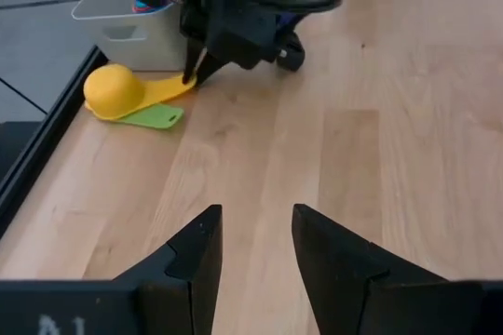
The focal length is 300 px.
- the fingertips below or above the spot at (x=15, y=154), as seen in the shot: Below
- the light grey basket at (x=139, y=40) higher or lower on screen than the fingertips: Higher
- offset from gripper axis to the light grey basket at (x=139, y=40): Left: 11.8 cm / up: 7.8 cm
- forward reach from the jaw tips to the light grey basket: 28.0 cm
